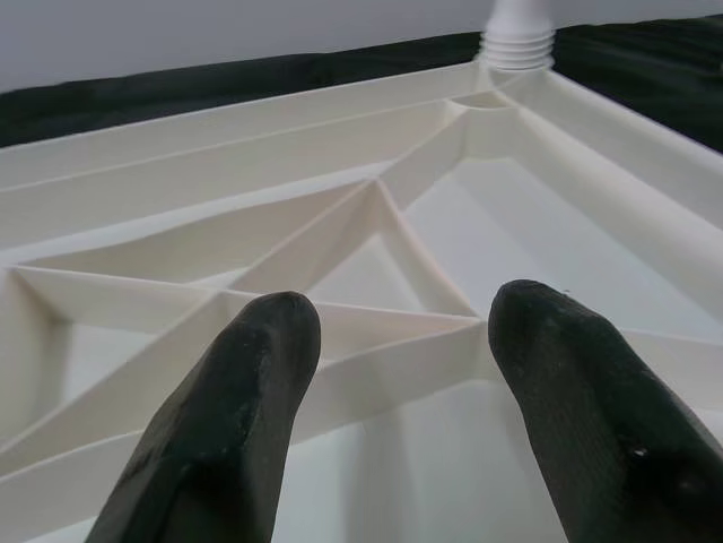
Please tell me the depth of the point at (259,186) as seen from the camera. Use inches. The depth is 10.8 inches.
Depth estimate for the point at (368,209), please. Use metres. 0.231 metres.
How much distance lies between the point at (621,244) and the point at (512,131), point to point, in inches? It comes to 4.0 inches.
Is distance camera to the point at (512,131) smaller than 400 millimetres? Yep.
